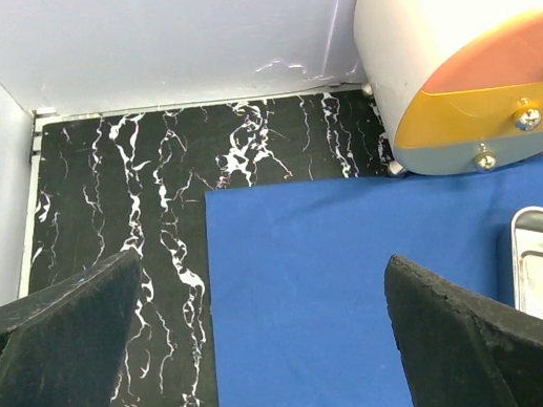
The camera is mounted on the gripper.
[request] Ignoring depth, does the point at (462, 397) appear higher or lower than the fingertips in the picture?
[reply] Lower
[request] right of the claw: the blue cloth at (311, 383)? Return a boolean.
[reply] True
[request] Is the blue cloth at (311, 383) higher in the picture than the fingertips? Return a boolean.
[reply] False
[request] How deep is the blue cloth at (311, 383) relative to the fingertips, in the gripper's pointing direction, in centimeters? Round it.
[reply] 5 centimeters
